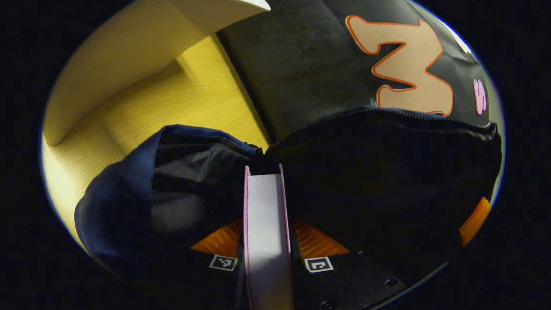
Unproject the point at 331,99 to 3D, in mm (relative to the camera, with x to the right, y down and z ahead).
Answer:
(133, -150, 333)

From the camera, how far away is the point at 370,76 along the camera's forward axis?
10.63 inches

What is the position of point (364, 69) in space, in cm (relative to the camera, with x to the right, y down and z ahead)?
(20.5, -22.1, 26.4)

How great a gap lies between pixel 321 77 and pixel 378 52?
0.544 feet

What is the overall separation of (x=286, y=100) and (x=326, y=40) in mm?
202

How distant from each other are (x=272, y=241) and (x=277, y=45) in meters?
0.414

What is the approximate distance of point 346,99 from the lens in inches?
12.74

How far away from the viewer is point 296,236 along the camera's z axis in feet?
0.345

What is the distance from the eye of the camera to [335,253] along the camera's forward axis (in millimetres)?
75

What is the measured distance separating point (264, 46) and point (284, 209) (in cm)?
39.6

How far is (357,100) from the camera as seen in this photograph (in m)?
0.316

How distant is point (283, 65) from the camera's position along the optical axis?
12.60 inches

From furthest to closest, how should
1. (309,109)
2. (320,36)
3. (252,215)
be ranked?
(309,109)
(320,36)
(252,215)

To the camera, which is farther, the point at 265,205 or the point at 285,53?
the point at 285,53

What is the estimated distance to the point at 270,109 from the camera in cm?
40.0

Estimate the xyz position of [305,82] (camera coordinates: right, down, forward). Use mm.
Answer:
(72, -195, 330)

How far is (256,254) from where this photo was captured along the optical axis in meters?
0.097

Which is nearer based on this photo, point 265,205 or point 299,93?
point 265,205

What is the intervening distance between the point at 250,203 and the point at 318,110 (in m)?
0.319

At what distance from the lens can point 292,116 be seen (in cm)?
39.2

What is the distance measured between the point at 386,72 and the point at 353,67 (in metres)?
0.087

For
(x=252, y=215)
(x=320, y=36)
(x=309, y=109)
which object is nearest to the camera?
(x=252, y=215)
